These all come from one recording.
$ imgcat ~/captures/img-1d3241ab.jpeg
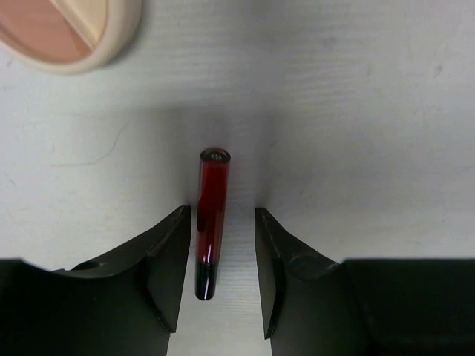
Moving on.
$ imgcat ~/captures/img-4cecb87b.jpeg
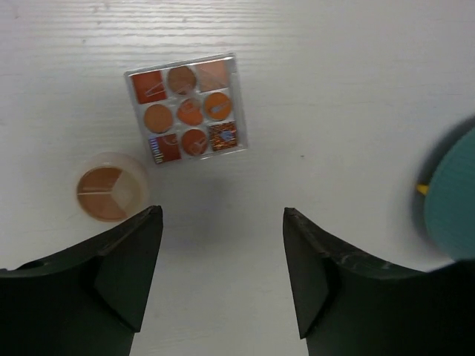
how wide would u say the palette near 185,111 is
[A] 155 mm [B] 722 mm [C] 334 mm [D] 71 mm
[D] 71 mm
